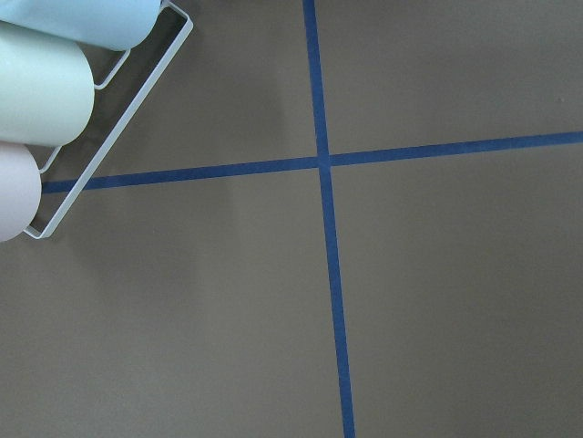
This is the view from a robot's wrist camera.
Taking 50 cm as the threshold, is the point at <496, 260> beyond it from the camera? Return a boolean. False
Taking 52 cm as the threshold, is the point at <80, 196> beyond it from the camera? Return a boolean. False
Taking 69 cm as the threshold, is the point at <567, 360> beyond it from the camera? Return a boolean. False
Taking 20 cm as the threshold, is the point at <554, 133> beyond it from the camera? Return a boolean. True
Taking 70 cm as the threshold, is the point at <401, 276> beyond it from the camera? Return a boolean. False
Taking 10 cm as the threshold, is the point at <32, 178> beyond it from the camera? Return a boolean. True
